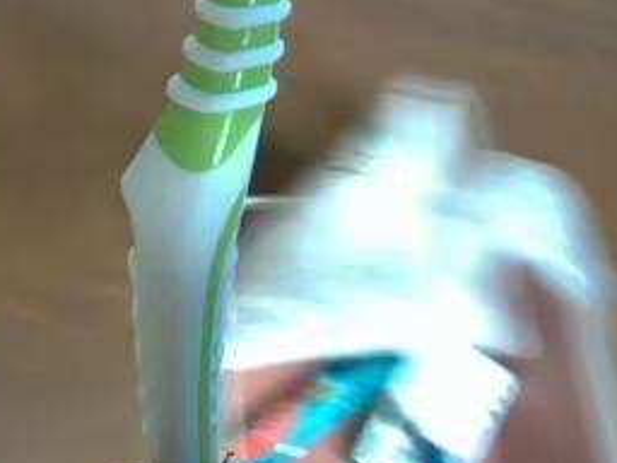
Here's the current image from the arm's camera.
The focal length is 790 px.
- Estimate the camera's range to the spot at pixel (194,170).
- about 3.0in
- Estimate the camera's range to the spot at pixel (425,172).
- about 18.9in
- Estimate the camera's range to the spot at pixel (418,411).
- about 16.0in
